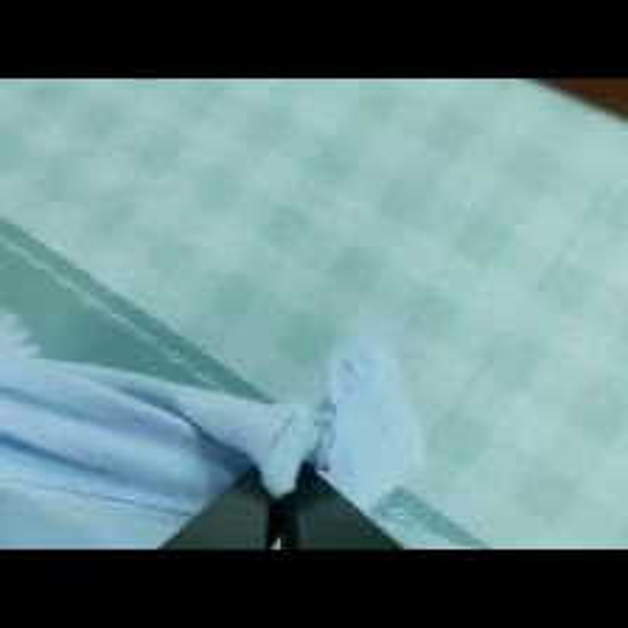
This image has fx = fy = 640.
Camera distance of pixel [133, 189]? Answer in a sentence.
I'd say 0.626 m.
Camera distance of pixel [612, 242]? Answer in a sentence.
I'd say 0.533 m.
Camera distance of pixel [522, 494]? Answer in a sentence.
I'd say 0.508 m.
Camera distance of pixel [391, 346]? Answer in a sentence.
I'd say 0.551 m.
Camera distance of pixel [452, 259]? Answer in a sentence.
I'd say 0.557 m.
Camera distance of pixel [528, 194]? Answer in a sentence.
I'd say 0.554 m.
